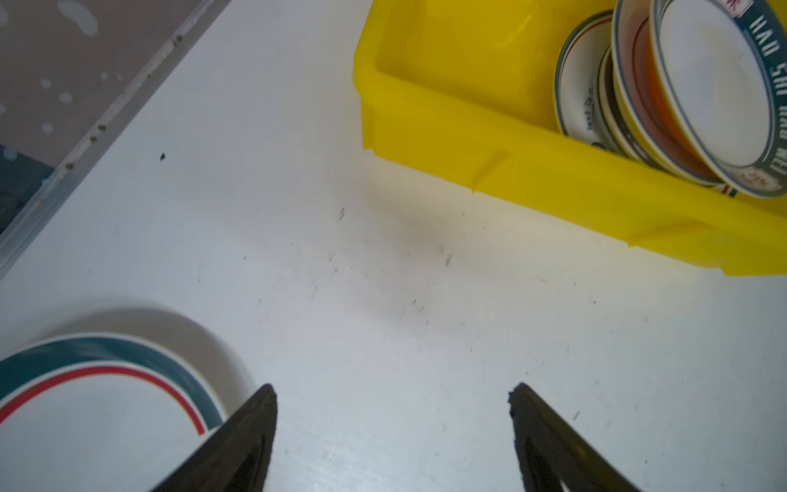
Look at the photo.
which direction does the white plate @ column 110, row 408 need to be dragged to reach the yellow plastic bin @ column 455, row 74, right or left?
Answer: Right.
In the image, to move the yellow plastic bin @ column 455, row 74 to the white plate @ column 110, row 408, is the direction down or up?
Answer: Down.
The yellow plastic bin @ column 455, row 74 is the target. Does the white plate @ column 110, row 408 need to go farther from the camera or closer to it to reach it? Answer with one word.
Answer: Farther.
